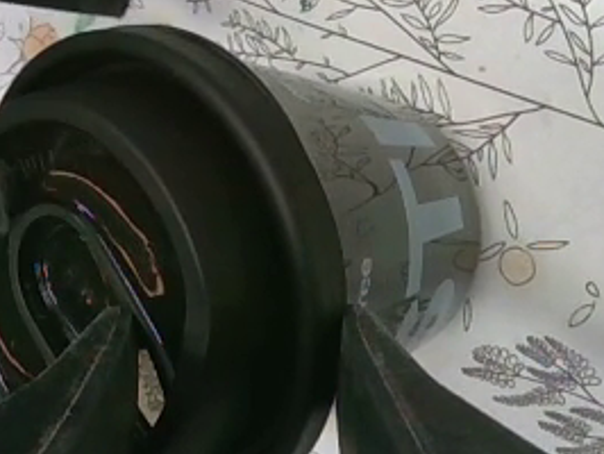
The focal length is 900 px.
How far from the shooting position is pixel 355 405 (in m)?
0.119

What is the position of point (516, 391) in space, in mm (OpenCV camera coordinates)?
(53, 41, 225)

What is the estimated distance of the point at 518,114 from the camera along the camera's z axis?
0.217 meters

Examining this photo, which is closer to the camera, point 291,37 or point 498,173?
point 498,173

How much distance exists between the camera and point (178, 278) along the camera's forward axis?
13.7cm

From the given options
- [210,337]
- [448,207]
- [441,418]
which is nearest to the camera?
[441,418]

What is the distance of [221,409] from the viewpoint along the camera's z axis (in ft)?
0.445

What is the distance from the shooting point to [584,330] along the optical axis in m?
0.213

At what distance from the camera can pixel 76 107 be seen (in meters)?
0.142

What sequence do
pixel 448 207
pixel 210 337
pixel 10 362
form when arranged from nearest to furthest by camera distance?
pixel 210 337 → pixel 10 362 → pixel 448 207

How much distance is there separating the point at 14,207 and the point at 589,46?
5.18 inches

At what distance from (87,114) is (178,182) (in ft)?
0.068

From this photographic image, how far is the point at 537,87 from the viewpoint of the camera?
0.213 meters

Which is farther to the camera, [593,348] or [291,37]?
[291,37]

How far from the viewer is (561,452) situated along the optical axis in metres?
0.220

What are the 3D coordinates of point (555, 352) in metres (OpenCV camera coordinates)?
(0.060, 0.030, 0.218)

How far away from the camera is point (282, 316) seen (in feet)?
0.454

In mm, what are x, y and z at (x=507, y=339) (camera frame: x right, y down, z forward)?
(51, 28, 225)

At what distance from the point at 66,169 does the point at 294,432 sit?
5.8 cm

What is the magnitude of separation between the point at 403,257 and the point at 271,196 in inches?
1.95

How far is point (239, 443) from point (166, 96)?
0.188 feet

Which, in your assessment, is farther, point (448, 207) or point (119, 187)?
point (448, 207)

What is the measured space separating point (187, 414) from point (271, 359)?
16 millimetres
